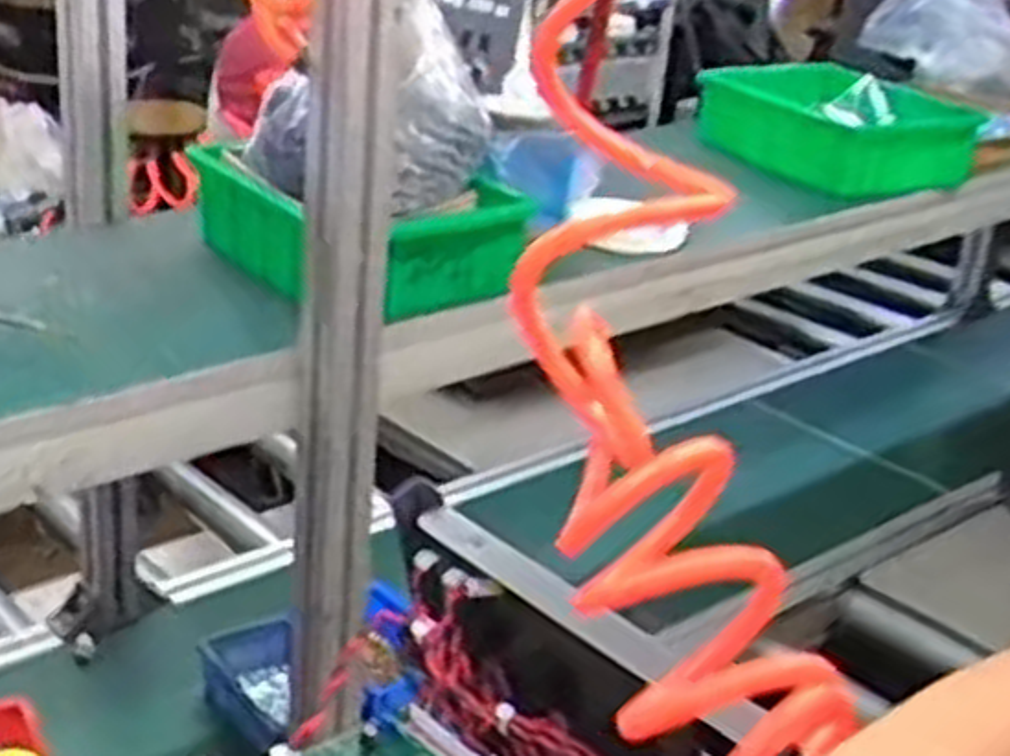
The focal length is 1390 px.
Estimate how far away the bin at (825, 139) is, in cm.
124.5
